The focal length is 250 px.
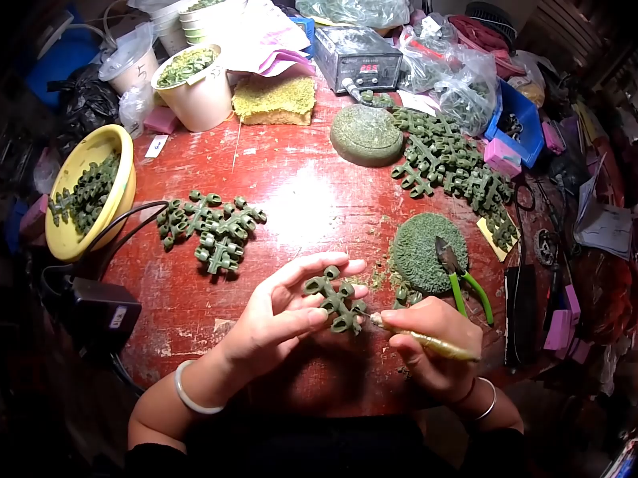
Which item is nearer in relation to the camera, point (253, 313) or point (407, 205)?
point (253, 313)

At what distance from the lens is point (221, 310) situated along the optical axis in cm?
28.6

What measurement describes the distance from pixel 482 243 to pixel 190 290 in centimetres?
42.7

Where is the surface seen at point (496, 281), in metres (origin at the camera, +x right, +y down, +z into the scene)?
(0.271, 0.062, 0.301)

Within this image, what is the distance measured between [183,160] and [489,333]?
0.55 metres

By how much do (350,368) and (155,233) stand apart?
33.1 cm

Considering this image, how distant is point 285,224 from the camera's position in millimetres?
316

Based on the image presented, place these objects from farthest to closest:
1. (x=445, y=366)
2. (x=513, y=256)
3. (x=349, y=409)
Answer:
(x=513, y=256) → (x=349, y=409) → (x=445, y=366)

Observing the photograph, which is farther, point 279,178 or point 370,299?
point 279,178

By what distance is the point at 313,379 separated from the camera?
265 millimetres

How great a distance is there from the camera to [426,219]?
0.982 ft

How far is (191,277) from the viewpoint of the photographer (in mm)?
294

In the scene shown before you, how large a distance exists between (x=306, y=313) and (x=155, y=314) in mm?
245

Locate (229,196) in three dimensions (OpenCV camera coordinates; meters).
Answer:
(-0.124, -0.061, 0.324)

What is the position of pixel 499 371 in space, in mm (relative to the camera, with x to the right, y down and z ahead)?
(277, 201, 258)

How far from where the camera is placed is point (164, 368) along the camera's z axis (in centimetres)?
25.9

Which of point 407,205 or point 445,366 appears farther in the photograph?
point 407,205

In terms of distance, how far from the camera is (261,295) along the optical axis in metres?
0.21

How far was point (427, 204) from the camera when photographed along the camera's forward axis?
12.96 inches

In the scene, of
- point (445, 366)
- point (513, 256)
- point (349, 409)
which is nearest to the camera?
point (445, 366)

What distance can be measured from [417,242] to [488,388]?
0.730 ft

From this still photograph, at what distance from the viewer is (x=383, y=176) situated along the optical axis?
1.109 ft

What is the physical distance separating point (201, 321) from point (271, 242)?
0.457ft
